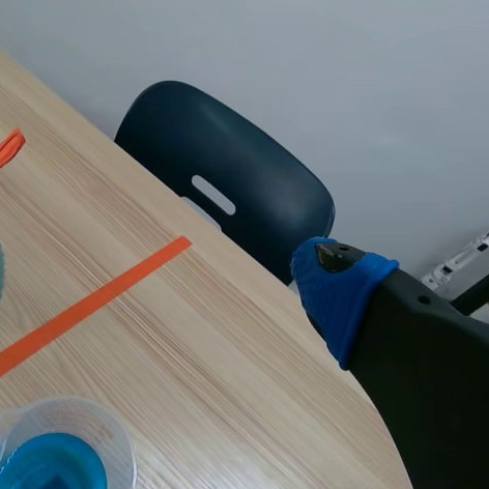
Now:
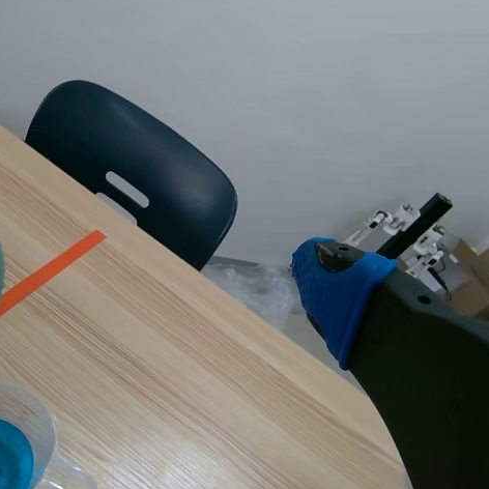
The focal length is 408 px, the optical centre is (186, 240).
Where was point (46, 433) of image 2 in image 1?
[123, 461]
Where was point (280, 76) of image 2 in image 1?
[382, 78]
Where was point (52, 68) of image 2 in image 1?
[143, 71]
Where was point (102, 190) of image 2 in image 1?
[187, 194]
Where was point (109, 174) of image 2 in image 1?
[195, 178]
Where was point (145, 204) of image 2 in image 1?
[231, 211]
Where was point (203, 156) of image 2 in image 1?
[298, 163]
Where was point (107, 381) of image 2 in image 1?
[187, 403]
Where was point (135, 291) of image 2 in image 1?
[220, 305]
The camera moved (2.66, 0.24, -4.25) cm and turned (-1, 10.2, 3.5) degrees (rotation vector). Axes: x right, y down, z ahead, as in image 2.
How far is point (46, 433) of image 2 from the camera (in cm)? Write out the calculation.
Match in image 1: (123, 461)
Lens distortion: small
Corrected for the turn = (123, 461) rotated by (1, -10.2, -3.5) degrees = (61, 467)
Disparity in y = 467 - 433 = 34 px
Pixels from centre = 467 - 240 = 227 px
Depth = (focal length · move down - pixels from centre · move ahead) / disparity = (408 · 0.24 - 227 · (-4.25)) / 34 = (97.92 - (-964.75)) / 34 = 1062.67 / 34 = 31.3 cm
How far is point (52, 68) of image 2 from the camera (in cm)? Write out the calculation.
Match in image 1: (143, 71)
Lens distortion: small
Corrected for the turn = (143, 71) rotated by (1, -10.2, -3.5) degrees = (56, 61)
Disparity in y = 61 - 68 = -7 px, too small to triangulate
Depth ≈ 107.5 cm
